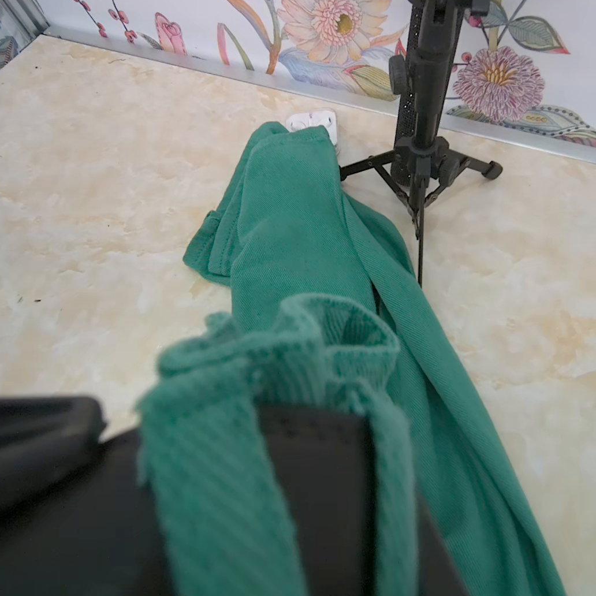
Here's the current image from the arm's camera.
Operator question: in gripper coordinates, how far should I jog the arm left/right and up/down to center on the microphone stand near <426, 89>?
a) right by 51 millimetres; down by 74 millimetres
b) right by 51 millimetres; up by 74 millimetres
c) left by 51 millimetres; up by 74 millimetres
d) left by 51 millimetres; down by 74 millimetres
b
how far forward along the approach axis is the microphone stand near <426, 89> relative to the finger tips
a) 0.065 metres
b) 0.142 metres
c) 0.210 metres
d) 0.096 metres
c
